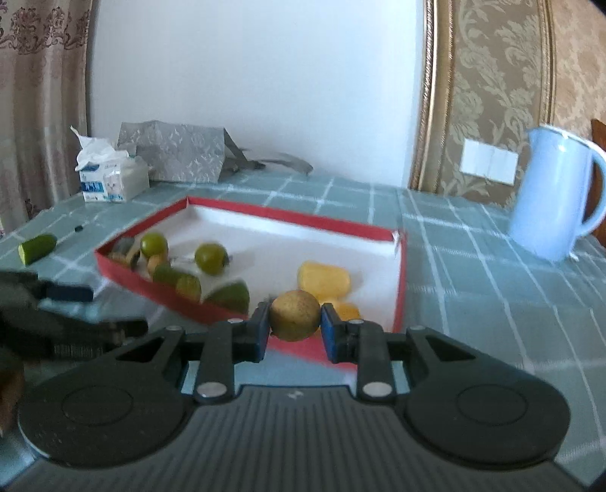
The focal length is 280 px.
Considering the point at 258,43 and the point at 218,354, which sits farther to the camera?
the point at 258,43

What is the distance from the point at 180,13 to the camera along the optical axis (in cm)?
67.3

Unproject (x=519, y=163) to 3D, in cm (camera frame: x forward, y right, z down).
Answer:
(57.0, 61.3, -21.0)

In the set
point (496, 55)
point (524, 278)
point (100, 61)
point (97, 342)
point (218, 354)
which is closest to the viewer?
point (218, 354)

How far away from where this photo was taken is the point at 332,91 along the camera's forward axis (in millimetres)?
714

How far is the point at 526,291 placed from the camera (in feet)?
0.937

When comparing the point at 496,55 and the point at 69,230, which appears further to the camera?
the point at 496,55

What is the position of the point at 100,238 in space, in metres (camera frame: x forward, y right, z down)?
(0.356, -0.293, -0.003)

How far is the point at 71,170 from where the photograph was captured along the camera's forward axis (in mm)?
897

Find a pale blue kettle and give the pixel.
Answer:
(549, 193)

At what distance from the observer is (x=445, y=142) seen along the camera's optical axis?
614 mm

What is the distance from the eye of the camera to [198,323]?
23.5 centimetres

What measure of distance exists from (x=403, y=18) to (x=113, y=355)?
896 mm

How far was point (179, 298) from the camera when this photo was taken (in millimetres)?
225

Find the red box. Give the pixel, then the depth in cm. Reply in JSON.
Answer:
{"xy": [400, 276], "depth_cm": 26.2}

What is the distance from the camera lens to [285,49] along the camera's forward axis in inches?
26.95

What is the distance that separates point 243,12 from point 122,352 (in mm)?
941

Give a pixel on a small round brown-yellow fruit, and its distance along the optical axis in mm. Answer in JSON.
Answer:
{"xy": [294, 315], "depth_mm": 129}

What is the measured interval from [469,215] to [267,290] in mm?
459

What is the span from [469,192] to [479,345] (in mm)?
571
